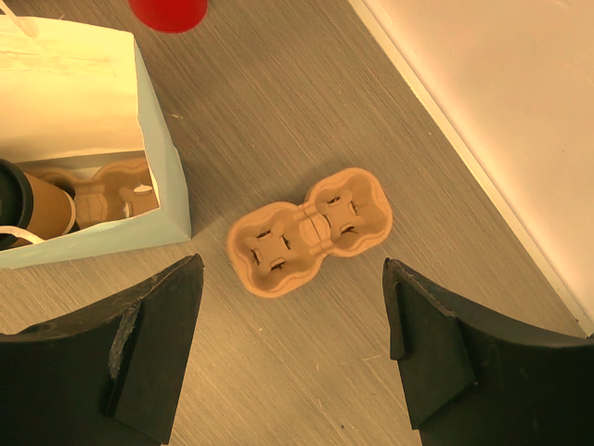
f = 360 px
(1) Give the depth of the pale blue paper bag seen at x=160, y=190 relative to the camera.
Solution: The pale blue paper bag seen at x=160, y=190 sits 227 mm from the camera.
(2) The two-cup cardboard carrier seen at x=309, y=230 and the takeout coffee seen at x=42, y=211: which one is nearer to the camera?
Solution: Of the two-cup cardboard carrier seen at x=309, y=230 and the takeout coffee seen at x=42, y=211, nearest the camera position is the takeout coffee.
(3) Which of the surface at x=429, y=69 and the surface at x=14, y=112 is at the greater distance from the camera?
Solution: Out of the surface at x=429, y=69 and the surface at x=14, y=112, the one further from the camera is the surface at x=429, y=69.
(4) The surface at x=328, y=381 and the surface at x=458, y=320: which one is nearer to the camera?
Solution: When the surface at x=328, y=381 and the surface at x=458, y=320 are compared by distance to the camera, the closer is the surface at x=458, y=320.
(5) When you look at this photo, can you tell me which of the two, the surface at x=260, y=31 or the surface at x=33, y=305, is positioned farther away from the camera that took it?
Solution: Between the surface at x=260, y=31 and the surface at x=33, y=305, the more distant from the lens is the surface at x=260, y=31.
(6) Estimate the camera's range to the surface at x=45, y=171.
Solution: The z-distance from the camera to the surface at x=45, y=171 is 408 mm.
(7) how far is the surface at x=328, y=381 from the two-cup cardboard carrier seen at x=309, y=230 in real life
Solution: The surface at x=328, y=381 lies at a distance from the two-cup cardboard carrier seen at x=309, y=230 of about 217 mm.
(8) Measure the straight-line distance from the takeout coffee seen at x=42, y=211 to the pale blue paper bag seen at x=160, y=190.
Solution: The straight-line distance between the takeout coffee seen at x=42, y=211 and the pale blue paper bag seen at x=160, y=190 is 198 mm.
